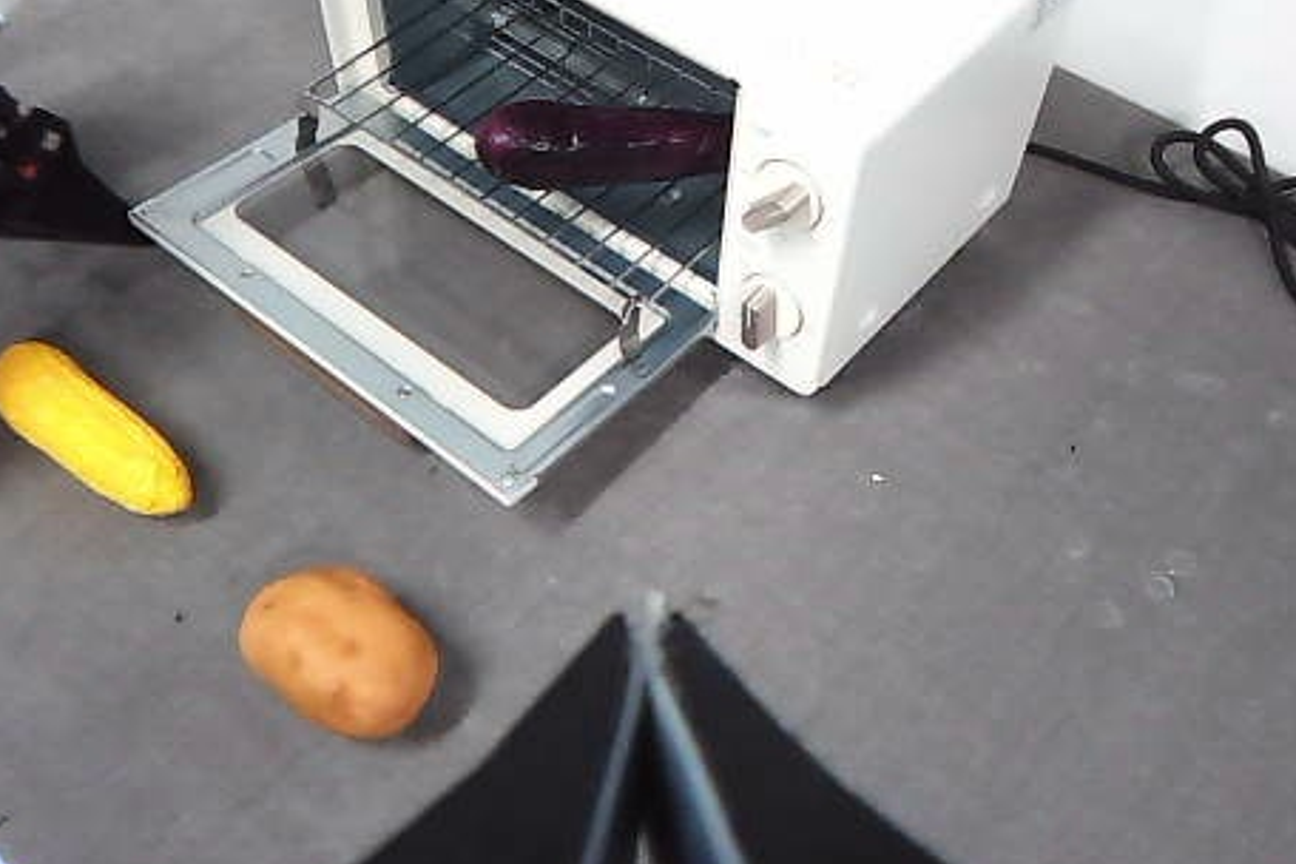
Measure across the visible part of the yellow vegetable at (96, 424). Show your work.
Actual span ≈ 4.1 cm
Opposite edges: (64, 465), (118, 399)
Apparent span = sqrt((118 - 64)^2 + (465 - 399)^2) = 85 px
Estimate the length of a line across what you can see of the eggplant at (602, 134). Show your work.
Actual span ≈ 3.9 cm
Opposite edges: (602, 106), (602, 183)
Apparent span = 183 - 106 = 77 px
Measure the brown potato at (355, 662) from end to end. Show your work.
Actual span ≈ 8.8 cm
Opposite edges: (270, 584), (415, 717)
Apparent span = sqrt((415 - 270)^2 + (717 - 584)^2) = 197 px
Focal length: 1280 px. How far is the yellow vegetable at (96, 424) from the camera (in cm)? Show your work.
Depth = focal length * actual span / apparent span = 1280 * 4.1 / 85 = 61.7 cm
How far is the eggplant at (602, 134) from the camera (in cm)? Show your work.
Depth = focal length * actual span / apparent span = 1280 * 3.9 / 77 = 64.8 cm
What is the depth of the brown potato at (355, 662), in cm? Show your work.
Depth = focal length * actual span / apparent span = 1280 * 8.8 / 197 = 57.2 cm
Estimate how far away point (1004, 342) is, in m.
0.737
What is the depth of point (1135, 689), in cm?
60.4
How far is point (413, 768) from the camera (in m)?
0.568
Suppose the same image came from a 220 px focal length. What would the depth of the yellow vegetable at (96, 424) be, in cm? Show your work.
Depth = focal length * actual span / apparent span = 220 * 4.1 / 85 = 10.6 cm
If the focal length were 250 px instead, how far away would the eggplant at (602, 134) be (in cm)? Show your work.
Depth = focal length * actual span / apparent span = 250 * 3.9 / 77 = 12.7 cm
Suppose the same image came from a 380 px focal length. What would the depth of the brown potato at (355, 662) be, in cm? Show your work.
Depth = focal length * actual span / apparent span = 380 * 8.8 / 197 = 17.0 cm
